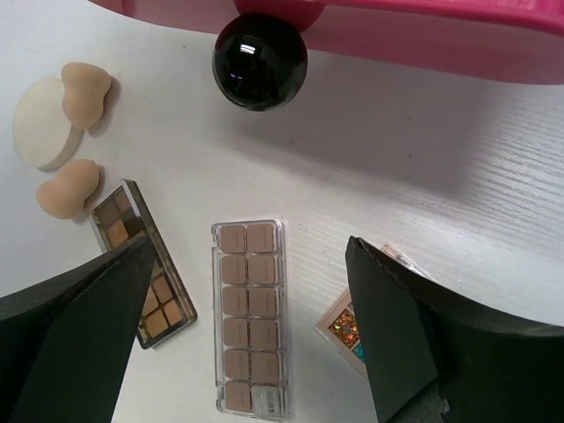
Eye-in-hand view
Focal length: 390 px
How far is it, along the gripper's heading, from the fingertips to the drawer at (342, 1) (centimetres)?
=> 0.9 cm
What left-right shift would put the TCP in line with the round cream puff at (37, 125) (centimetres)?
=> 21.3 cm left
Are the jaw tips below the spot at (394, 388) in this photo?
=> No
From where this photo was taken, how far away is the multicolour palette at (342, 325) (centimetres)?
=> 23.6 cm
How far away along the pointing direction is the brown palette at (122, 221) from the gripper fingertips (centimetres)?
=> 10.7 cm
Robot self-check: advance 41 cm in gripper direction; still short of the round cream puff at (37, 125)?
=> No
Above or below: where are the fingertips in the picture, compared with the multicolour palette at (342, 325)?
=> Above
